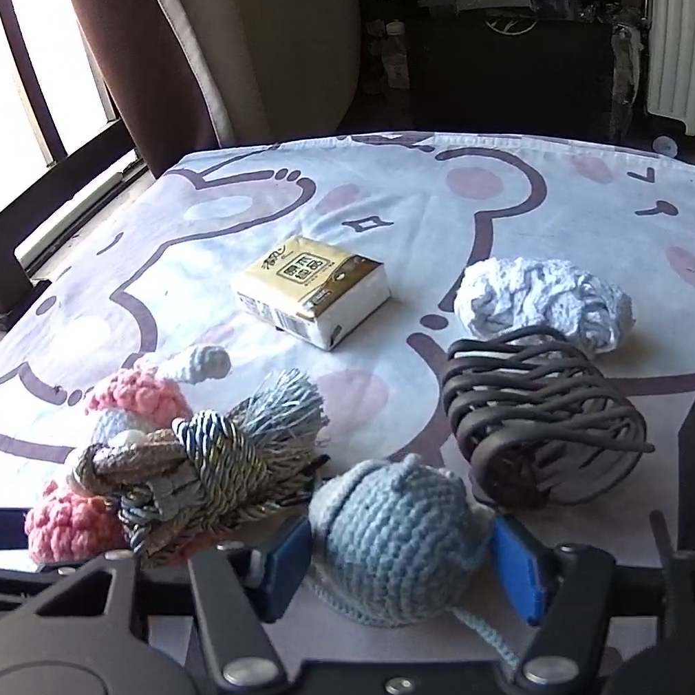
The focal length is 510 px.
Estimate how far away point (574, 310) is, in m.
0.21
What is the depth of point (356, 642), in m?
0.17
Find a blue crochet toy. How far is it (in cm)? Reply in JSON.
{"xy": [395, 540], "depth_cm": 14.2}
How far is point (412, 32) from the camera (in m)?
0.70
